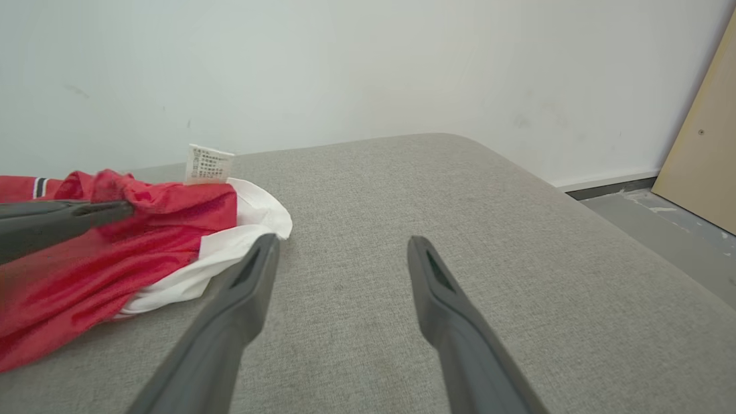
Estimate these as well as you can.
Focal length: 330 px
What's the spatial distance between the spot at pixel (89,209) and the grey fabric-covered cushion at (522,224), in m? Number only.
0.317
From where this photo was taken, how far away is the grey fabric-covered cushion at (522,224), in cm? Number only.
29.8
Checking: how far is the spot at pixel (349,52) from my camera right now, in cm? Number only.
57.4
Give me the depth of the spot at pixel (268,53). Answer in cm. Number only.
53.6
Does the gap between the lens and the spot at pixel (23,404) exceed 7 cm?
yes
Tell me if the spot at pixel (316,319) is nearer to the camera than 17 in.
yes
